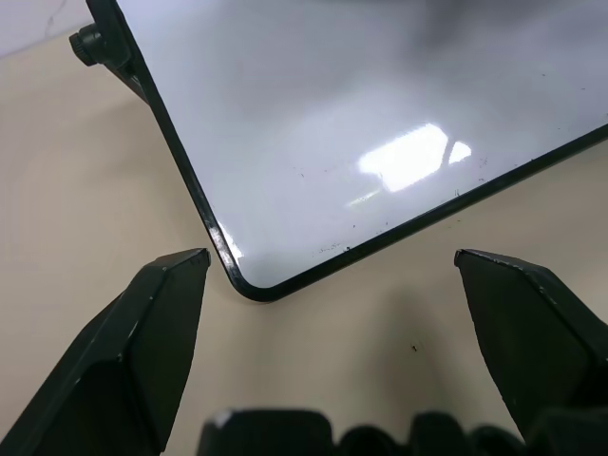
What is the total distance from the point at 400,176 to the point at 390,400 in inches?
2.79

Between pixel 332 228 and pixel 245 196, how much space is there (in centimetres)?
3.2

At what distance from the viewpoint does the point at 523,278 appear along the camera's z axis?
7.4 cm

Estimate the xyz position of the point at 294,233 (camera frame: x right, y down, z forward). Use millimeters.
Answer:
(-3, 1, 125)

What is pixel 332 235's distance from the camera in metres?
0.124

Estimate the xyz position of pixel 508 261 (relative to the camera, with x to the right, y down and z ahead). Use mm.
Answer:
(45, 7, 81)

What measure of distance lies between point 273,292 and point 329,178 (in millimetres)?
43

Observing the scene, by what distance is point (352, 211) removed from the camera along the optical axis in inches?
4.94

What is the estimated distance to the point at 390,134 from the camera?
131mm

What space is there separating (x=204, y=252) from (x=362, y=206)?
0.179 feet

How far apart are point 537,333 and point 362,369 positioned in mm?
55

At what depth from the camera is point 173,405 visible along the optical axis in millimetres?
75

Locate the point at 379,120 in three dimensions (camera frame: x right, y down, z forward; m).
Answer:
(0.027, -0.039, 0.133)

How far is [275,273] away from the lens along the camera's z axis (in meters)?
0.121

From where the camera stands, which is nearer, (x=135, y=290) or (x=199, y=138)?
(x=135, y=290)

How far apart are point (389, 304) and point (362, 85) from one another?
7.8 cm

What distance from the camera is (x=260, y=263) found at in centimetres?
12.3

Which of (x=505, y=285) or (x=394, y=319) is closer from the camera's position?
(x=505, y=285)

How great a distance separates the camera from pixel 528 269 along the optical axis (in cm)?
7.6

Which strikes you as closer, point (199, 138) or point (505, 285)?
point (505, 285)

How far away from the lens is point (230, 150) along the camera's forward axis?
0.433ft
